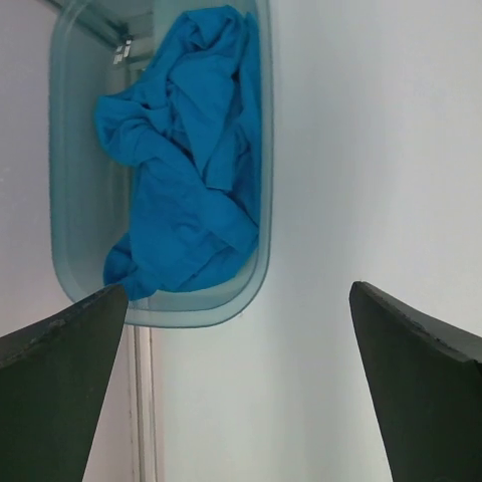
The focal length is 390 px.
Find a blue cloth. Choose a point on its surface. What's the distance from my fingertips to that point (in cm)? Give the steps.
Where the fingertips would meet: at (235, 290), depth ≈ 14.9 cm
Blue cloth: at (184, 126), depth ≈ 40.8 cm
Ahead = object depth − fingertip depth = 40.8 − 14.9 = 25.9 cm
Right of the fingertips ≈ -5.7 cm
Down from the fingertips ≈ -14.1 cm
Total distance = √(ahead² + right² + down²) = √(25.9² + (-5.7)² + (-14.1)²) = 30.0 cm
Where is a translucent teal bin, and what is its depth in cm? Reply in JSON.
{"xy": [92, 64], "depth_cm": 46.8}
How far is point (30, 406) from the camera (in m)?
0.08
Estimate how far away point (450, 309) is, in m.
0.37
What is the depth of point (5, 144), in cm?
37.7
